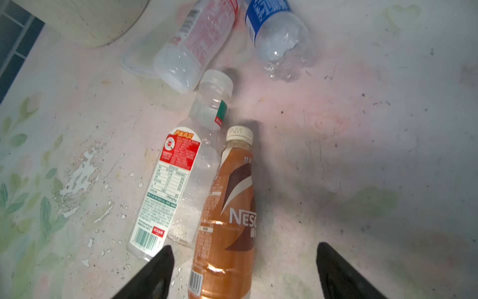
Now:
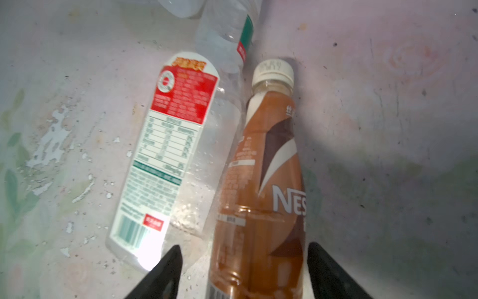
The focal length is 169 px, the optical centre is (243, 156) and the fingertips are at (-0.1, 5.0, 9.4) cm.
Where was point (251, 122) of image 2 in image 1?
[222, 167]
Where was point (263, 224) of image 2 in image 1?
[222, 230]
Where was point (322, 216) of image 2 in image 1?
[274, 229]
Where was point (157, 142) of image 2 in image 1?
[163, 181]
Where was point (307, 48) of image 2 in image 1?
[264, 114]
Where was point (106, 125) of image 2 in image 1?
[125, 163]
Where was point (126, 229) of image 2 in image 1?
[141, 237]
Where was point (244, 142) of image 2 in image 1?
[217, 180]
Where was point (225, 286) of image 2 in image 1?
[200, 269]
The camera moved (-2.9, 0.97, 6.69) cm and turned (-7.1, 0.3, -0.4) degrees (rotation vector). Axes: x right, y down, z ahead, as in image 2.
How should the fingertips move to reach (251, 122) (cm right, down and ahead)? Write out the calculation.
Match in image 1: (222, 167)
Lens distortion: small
With the camera's turn undone = (222, 167) rotated by (7.1, -0.3, 0.4) degrees = (221, 146)
Shift in x = 221 - 251 = -30 px
Pixels from centre = 221 - 243 = -22 px
Depth = (focal length * move right - pixels from centre * move ahead) / shift = (169 * (-2.9) - (-22) * 6.69) / (-30) = (-490.1 - (-147.18)) / (-30) = -342.92 / (-30) = 11.4 cm
Right of the camera: about 0.6 cm
Down from the camera: about -2.1 cm
Offset = (right, down, depth) - fingertips = (0.6, -2.1, 11.4) - (-0.1, 5.0, 9.4) = (0.7, -7.1, 2.0) cm
Between the fingers? no
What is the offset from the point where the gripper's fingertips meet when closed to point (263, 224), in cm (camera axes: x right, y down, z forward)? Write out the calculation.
Match in image 1: (222, 230)
Lens distortion: small
With the camera's turn undone = (222, 230) rotated by (7.1, -0.3, 0.4) degrees = (222, 206)
Shift in x = 222 - 263 = -41 px
Pixels from centre = 222 - 243 = -21 px
Depth = (focal length * move right - pixels from centre * move ahead) / shift = (169 * (-2.9) - (-21) * 6.69) / (-41) = (-490.1 - (-140.49)) / (-41) = -349.61 / (-41) = 8.5 cm
Right of the camera: about 1.0 cm
Down from the camera: about 3.2 cm
Offset = (right, down, depth) - fingertips = (1.0, 3.2, 8.5) - (-0.1, 5.0, 9.4) = (1.1, -1.8, -0.9) cm
Between the fingers? no
